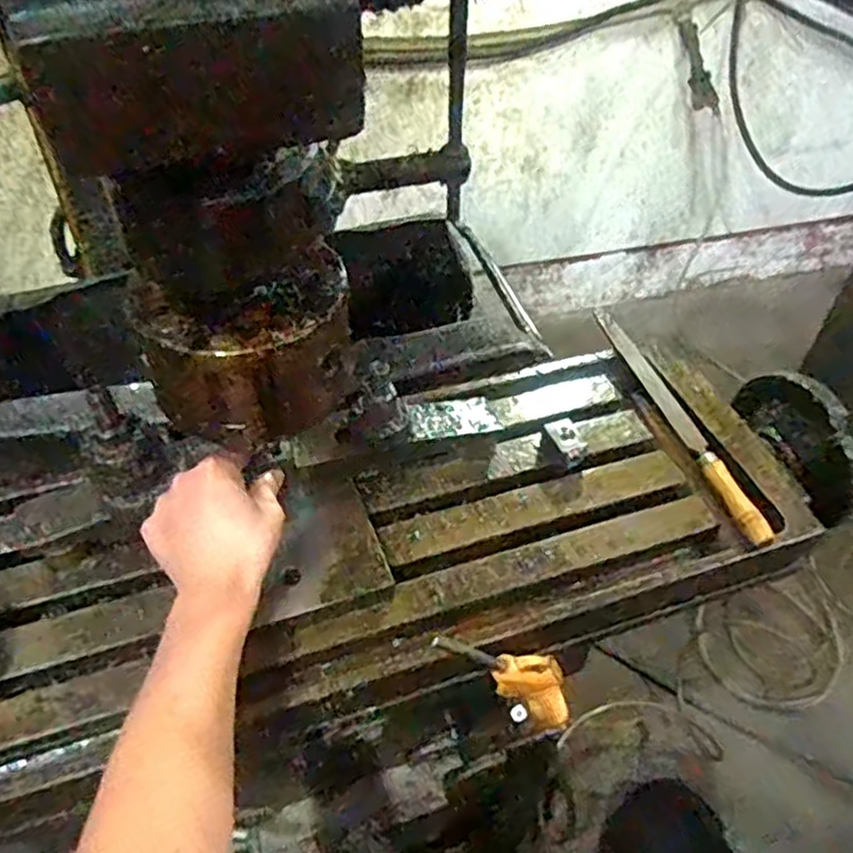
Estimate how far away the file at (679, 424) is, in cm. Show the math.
Opposite edges: (596, 311), (767, 544)
True span ~ 25.0 cm
Span in the image = sqrt((767 - 596)**2 + (544 - 311)**2) = 289 px
Focal length ~ 730 px
Depth = focal length * true span / span in the image = 730 * 25.0 / 289 = 63.1 cm
